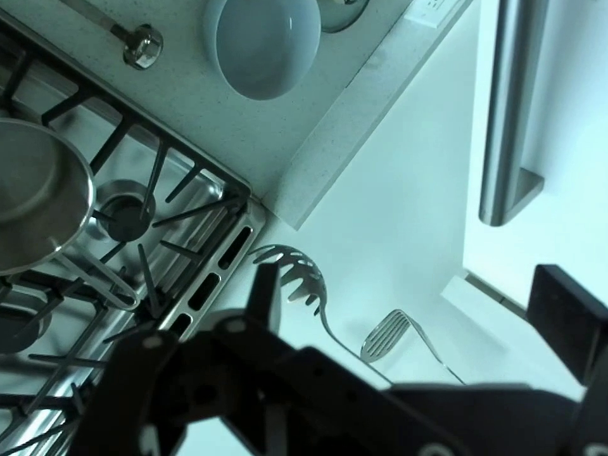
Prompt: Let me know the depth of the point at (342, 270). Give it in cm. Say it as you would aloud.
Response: seventy-six centimetres

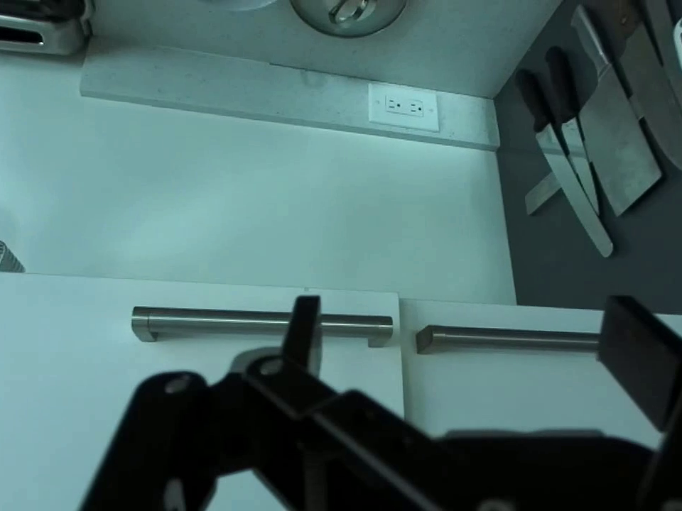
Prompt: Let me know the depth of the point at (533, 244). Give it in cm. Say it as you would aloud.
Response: seventy-seven centimetres

